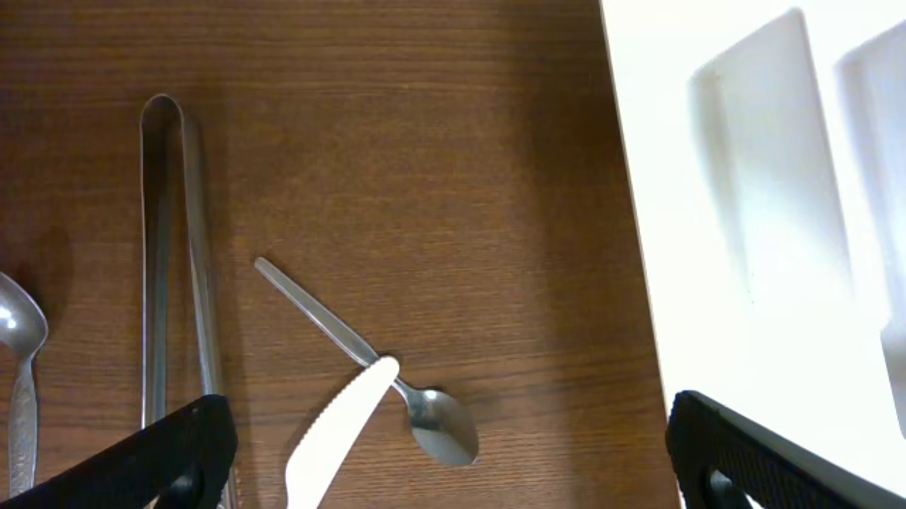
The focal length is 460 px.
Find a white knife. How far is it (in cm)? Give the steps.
Pixel: (322, 450)
Opposite edges: (317, 418), (353, 440)
Apparent size = sqrt((353 - 317)^2 + (440 - 418)^2) = 42 px
Real size: about 2.0 cm
Distance from the camera = focal length * real size / apparent size = 460 * 2.0 / 42 = 21.9 cm
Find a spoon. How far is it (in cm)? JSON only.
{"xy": [445, 431], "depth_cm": 21.0}
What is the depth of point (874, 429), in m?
0.19
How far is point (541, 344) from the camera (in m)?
0.23
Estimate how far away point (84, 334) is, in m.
0.22
